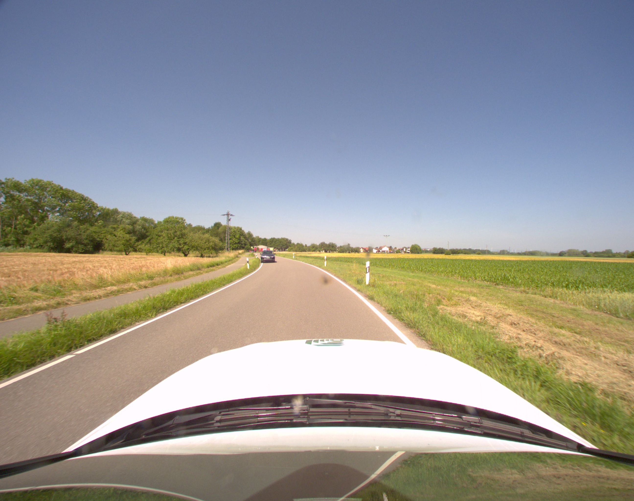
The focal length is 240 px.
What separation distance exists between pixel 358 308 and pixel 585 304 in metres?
9.74

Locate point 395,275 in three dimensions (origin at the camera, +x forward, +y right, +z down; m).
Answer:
(20.23, 6.29, 2.23)

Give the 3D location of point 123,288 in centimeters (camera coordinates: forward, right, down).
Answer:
(1086, -905, 176)

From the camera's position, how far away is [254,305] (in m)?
6.72

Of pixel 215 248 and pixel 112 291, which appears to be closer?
pixel 112 291

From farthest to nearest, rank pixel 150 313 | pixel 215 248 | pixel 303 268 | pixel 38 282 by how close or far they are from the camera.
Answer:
pixel 215 248
pixel 303 268
pixel 38 282
pixel 150 313

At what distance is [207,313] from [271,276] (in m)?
8.95

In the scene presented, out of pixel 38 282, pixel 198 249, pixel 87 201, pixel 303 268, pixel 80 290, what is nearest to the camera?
pixel 38 282

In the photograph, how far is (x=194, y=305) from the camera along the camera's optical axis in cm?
709

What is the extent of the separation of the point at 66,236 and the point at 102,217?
72.7 ft

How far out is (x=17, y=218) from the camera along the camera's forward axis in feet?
183

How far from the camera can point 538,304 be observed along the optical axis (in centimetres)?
955

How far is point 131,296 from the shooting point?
959cm

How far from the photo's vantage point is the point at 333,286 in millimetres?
10063

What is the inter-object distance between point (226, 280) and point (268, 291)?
4.92 m

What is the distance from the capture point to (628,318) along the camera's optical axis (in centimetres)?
768

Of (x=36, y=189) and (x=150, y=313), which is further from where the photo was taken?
(x=36, y=189)

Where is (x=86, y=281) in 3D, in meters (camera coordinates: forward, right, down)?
(10.27, -10.17, 1.40)

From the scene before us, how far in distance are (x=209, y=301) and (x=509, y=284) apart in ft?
55.6

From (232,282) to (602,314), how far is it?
14849 mm

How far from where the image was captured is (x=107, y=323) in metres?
5.06

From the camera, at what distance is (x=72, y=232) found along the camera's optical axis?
49.1 m
